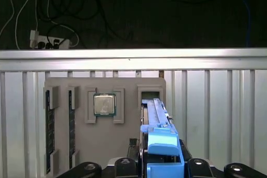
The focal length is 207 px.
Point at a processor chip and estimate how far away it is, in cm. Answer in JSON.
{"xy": [104, 105], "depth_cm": 33.9}
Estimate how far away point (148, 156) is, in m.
0.122
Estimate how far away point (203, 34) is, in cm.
119.3
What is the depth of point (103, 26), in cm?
119.0
